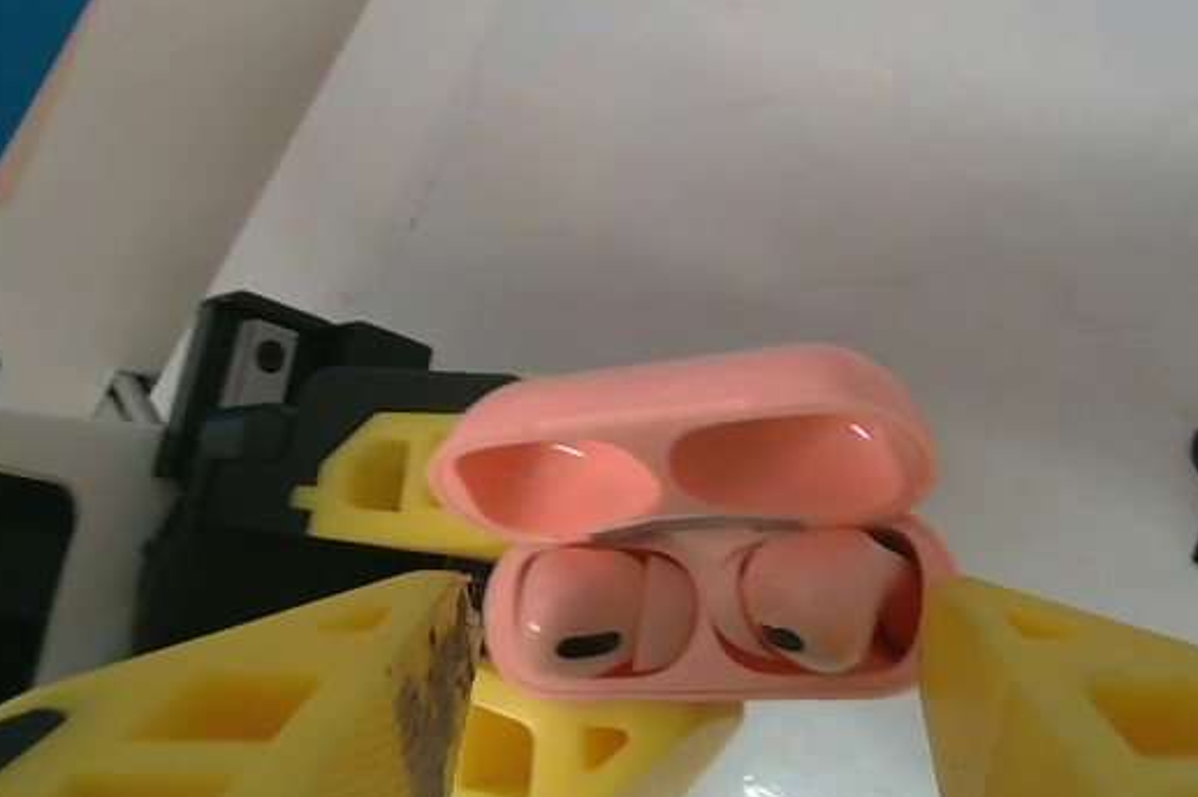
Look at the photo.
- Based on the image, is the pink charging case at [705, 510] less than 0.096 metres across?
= yes
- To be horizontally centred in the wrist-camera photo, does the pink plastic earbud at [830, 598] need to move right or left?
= left
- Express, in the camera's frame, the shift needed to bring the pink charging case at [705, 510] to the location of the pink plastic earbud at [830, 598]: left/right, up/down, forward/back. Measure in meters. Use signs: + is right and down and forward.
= 0.013, 0.008, -0.008
